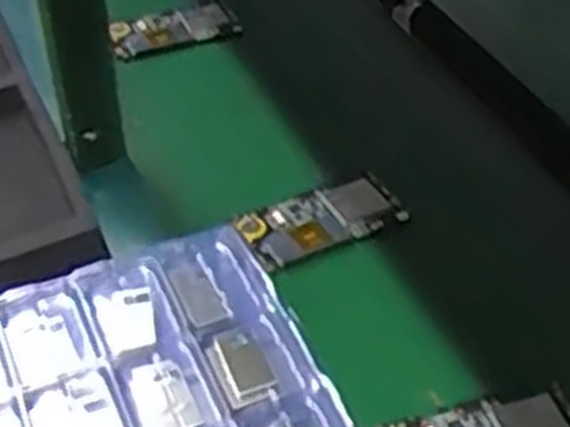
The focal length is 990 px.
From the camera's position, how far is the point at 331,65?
3.071 ft

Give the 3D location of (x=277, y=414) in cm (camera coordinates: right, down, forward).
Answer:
(-0.4, 10.3, 50.9)

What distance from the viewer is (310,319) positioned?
664mm

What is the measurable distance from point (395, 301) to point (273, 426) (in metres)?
0.21

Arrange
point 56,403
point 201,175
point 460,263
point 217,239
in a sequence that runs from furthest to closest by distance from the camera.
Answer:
point 201,175, point 460,263, point 217,239, point 56,403

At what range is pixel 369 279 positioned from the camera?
0.70 meters

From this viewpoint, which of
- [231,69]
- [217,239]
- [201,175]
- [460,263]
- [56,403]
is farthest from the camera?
[231,69]

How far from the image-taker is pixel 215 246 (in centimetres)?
59.9

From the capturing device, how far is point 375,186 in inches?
29.66

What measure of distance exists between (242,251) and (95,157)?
0.23 metres

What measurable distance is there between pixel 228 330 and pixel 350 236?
0.20 meters

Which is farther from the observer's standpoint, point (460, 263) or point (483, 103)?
point (483, 103)

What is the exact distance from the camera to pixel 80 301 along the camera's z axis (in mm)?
575

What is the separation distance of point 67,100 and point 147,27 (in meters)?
0.24

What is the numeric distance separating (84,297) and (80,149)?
22.1 cm

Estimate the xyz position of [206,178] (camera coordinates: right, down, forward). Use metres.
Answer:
(-0.063, -0.029, 0.812)

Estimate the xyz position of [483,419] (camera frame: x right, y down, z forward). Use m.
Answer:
(0.120, 0.124, 0.593)

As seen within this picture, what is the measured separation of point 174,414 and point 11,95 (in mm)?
413

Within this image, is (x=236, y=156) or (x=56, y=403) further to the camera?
(x=236, y=156)

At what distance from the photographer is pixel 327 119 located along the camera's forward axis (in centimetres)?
89.3

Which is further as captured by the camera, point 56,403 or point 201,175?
point 201,175

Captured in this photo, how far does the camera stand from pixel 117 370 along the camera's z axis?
535 millimetres

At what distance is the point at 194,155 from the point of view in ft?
2.72
